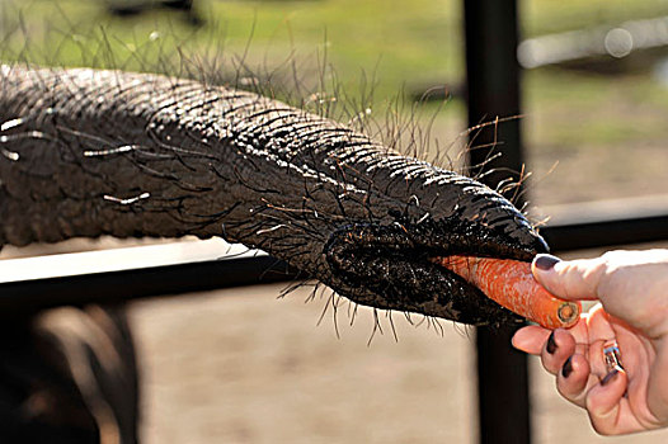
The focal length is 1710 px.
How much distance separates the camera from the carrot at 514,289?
82.8 cm
